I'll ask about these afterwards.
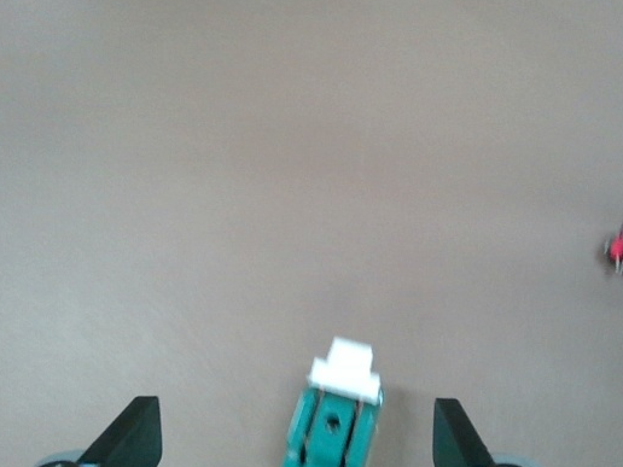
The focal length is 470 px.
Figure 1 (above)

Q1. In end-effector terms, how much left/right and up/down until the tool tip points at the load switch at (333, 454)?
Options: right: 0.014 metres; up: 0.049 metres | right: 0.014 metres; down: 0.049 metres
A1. right: 0.014 metres; down: 0.049 metres

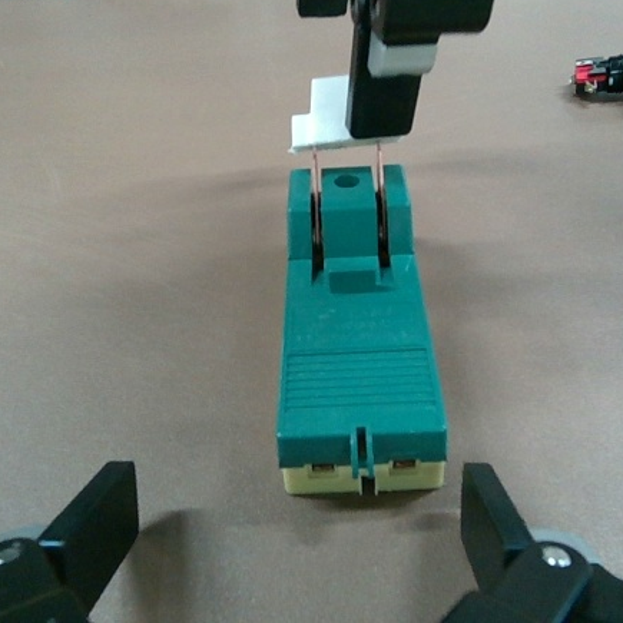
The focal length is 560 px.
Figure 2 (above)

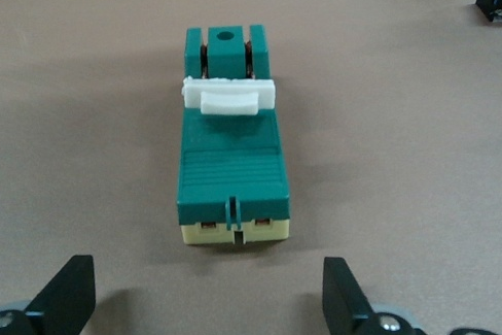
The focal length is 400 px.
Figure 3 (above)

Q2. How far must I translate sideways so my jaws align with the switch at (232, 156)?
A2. Right: 0.010 metres.

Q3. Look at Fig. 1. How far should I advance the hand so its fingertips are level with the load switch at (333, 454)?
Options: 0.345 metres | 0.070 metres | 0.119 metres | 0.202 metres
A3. 0.070 metres

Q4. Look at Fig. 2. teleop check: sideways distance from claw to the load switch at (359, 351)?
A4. Right: 0.018 metres.

